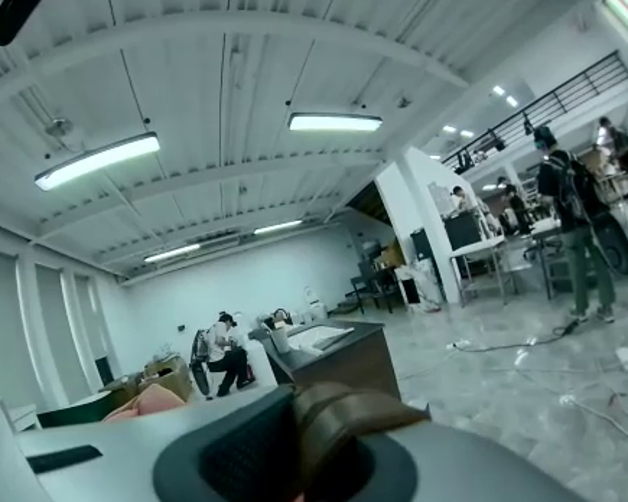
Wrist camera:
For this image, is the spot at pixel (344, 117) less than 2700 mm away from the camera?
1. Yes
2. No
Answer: 1
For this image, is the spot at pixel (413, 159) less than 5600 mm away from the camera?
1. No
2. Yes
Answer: 2
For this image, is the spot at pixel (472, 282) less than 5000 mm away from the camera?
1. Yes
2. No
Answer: 1
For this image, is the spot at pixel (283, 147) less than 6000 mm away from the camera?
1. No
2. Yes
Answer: 2
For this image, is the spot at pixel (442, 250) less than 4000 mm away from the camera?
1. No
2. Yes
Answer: 2
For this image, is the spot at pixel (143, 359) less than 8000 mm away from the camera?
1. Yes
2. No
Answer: 1
